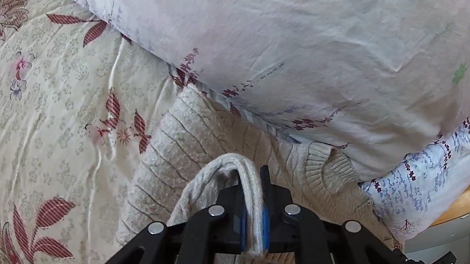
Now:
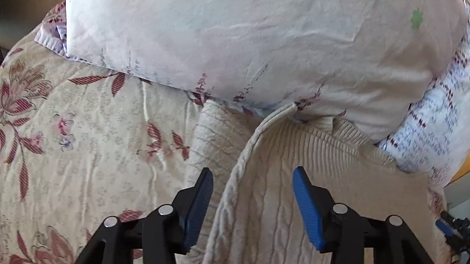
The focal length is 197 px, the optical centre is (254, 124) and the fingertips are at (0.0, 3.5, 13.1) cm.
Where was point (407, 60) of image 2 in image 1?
[432, 111]
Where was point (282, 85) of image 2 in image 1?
[291, 95]
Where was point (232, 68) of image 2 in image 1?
[235, 52]
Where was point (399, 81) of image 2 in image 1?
[416, 131]
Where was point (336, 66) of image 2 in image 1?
[366, 95]
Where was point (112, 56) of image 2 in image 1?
out of view
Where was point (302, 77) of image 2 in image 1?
[320, 93]
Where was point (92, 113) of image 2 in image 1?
[53, 60]
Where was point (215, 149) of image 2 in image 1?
[180, 152]
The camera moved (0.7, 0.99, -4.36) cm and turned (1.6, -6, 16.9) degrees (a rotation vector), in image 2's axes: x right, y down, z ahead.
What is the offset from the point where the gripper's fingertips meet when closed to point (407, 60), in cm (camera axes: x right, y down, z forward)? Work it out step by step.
In image 1: (432, 111)
Lens distortion: too large to triangulate
Depth ≈ 15.4 cm
Right of the camera ≈ 16.4 cm
Down from the camera ≈ -6.9 cm
Offset = (right, down, depth) − fingertips = (16.4, -6.9, 15.4) − (0.0, 3.5, 13.1) = (16.4, -10.4, 2.3) cm
Would closing now pinch that exact spot? no
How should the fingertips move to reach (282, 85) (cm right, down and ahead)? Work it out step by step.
In image 1: (291, 95)
Lens distortion: small
Corrected for the turn = (291, 95) rotated by (-1.6, 6, -16.9) degrees = (303, 87)
Parallax in x = 303 − 282 = 21 px
Pixels from centre = 303 − 254 = 49 px
Depth = (focal length × move right − pixels from centre × move ahead) ÷ parallax = (197 × 0.7 − 49 × (-4.36)) ÷ 21 = (137.9 − (-213.64)) ÷ 21 = 351.54 ÷ 21 = 16.7 cm
Right of the camera = (x − centre x) × depth ÷ focal length = (282 − 254) × 16.7 ÷ 197 = 2.4 cm
Down from the camera = (y − centre y) × depth ÷ focal length = (85 − 124) × 16.7 ÷ 197 = -3.3 cm
Offset = (right, down, depth) − fingertips = (2.4, -3.3, 16.7) − (0.0, 3.5, 13.1) = (2.4, -6.8, 3.6) cm
Would closing now pinch that exact spot? no
